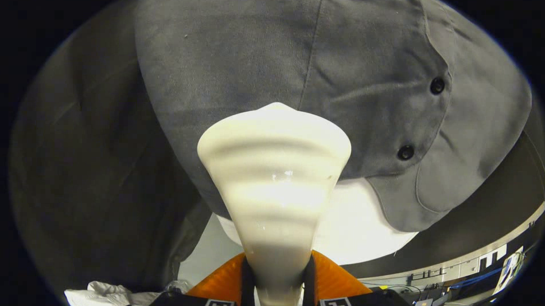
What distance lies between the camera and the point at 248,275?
9.8 centimetres

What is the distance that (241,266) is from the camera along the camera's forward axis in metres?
0.11

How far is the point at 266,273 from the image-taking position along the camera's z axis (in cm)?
10.1

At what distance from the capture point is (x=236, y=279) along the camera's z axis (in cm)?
8.8

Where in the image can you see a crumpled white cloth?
(100, 302)

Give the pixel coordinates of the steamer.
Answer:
[273,193]

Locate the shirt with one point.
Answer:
[263,50]

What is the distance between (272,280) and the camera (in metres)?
0.10

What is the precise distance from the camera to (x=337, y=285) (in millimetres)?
76

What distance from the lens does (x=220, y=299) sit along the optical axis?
0.211 feet
